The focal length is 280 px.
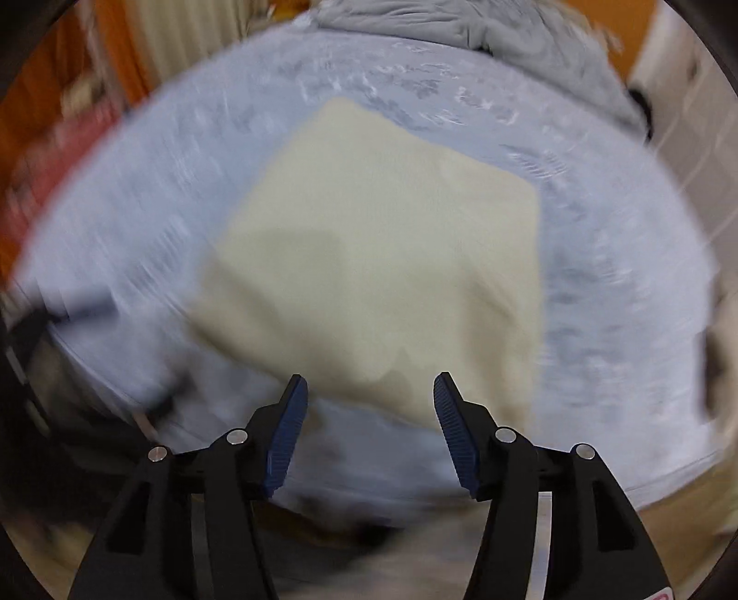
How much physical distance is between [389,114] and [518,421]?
0.428 meters

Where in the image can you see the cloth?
(382, 258)

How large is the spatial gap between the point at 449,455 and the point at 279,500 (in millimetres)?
134

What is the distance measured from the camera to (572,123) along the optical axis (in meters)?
0.464

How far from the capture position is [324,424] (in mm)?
196

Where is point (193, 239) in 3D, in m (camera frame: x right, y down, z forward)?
(-0.183, -0.073, 0.250)

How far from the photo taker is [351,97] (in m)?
0.378

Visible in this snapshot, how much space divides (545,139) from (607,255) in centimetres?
26.4

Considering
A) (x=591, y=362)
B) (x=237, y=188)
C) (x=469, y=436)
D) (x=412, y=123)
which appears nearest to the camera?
(x=469, y=436)

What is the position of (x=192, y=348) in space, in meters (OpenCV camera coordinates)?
(-0.151, 0.032, 0.209)

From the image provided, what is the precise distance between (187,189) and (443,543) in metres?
0.449

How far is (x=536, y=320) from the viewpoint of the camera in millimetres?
234

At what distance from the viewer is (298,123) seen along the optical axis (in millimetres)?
337

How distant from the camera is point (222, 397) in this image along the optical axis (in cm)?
19.8

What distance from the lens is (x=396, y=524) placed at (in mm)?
172

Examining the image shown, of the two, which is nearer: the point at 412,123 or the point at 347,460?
the point at 347,460

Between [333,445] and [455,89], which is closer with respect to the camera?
[333,445]

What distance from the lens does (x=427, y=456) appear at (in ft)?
0.621
